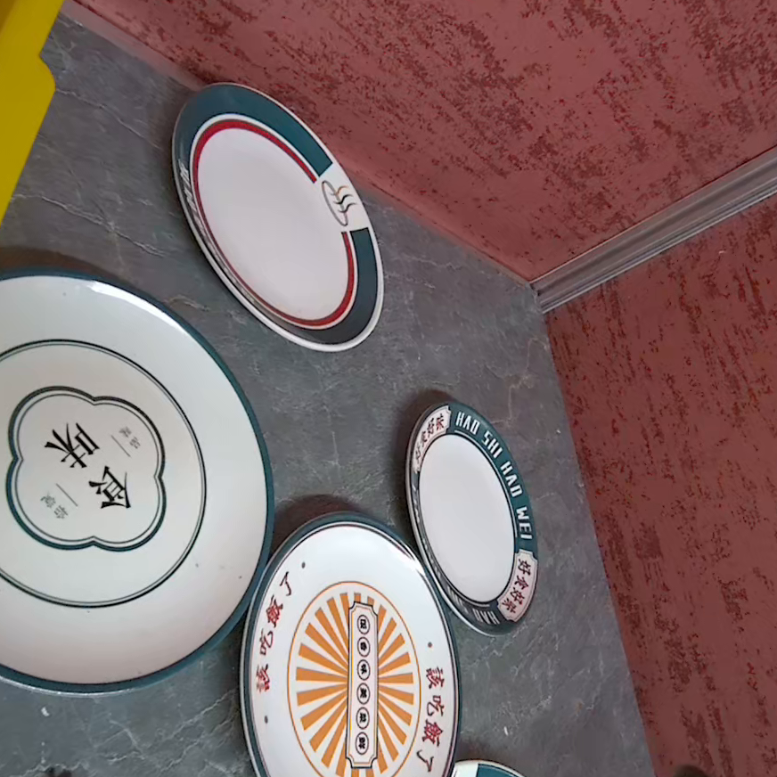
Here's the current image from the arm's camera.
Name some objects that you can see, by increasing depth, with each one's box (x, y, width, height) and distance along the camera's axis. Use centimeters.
round plate: [173, 84, 210, 267], 42.9 cm
round plate: [406, 402, 133, 232], 51.3 cm

